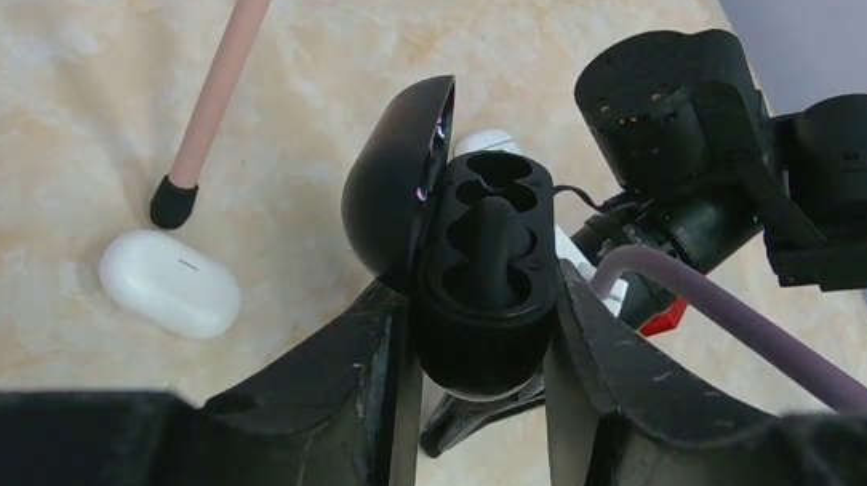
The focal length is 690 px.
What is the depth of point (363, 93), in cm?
47.2
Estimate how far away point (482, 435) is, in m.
0.422
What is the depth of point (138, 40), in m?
0.386
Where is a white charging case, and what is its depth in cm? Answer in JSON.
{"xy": [165, 282], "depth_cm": 32.1}
